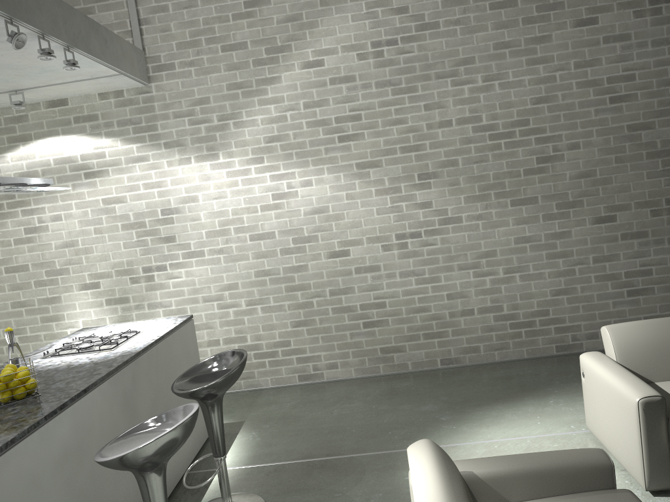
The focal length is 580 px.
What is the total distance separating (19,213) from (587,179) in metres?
5.32

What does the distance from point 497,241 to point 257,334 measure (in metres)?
2.42

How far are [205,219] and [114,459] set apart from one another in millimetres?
3437

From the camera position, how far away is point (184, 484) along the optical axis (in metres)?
3.21

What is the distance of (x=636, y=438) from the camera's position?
2974 millimetres

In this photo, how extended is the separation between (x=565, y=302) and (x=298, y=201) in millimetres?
2643

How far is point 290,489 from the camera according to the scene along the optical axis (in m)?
3.56

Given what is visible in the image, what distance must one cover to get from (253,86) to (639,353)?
12.5 feet

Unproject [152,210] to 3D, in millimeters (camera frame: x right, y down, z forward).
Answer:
(-1732, -381, 5494)

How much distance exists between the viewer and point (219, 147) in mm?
5396

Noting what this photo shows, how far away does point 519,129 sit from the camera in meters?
5.22

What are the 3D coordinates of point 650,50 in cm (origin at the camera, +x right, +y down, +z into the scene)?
(277, -176, 509)

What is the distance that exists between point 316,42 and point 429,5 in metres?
1.05

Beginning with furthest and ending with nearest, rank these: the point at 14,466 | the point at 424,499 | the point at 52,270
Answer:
the point at 52,270 → the point at 14,466 → the point at 424,499

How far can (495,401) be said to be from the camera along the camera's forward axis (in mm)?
4502

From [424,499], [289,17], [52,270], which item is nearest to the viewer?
[424,499]

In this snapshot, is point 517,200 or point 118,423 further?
point 517,200

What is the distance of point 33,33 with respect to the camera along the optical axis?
3634mm

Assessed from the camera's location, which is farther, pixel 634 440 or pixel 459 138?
pixel 459 138

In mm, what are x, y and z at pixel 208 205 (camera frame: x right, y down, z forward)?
(-1191, -428, 5457)

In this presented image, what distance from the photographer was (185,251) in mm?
5515

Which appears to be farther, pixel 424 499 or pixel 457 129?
pixel 457 129

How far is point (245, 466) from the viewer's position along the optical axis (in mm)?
3961
